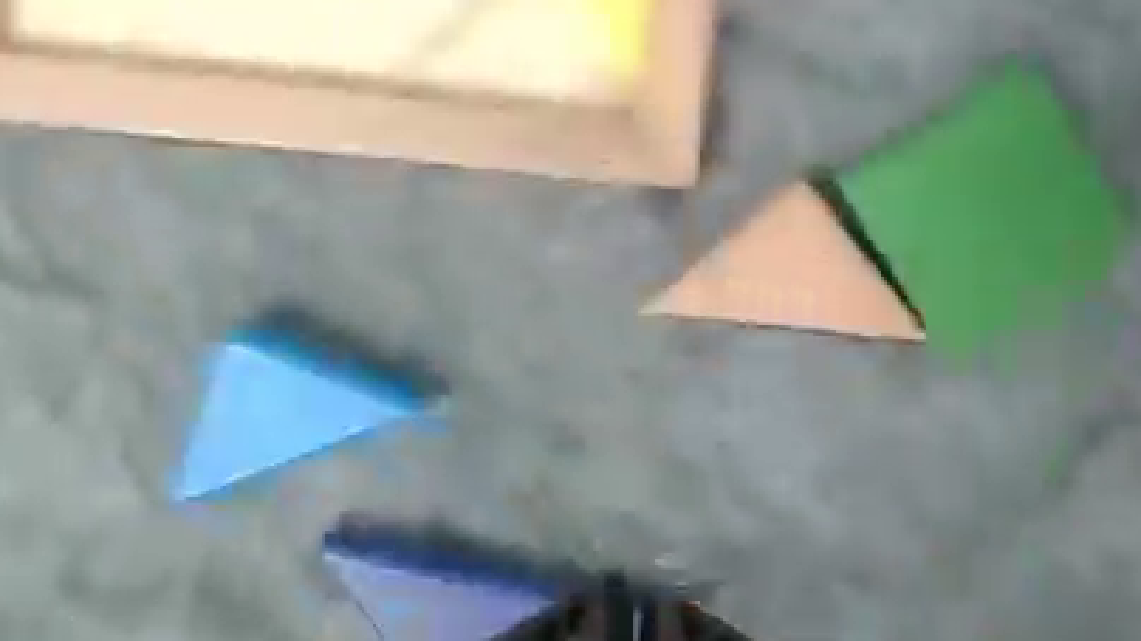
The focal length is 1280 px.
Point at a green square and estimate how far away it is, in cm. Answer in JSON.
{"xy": [984, 207], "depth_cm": 20.4}
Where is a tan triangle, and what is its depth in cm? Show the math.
Pixel: (786, 272)
Opposite edges: (783, 326), (798, 183)
Apparent span = √((798 − 783)² + (326 − 183)²) = 144 px
True span ≈ 2.3 cm
Depth = focal length × true span ÷ apparent span = 1280 × 2.3 ÷ 144 = 20.4 cm
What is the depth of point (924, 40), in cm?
20.5
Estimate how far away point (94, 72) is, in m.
0.20
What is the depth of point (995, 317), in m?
0.21
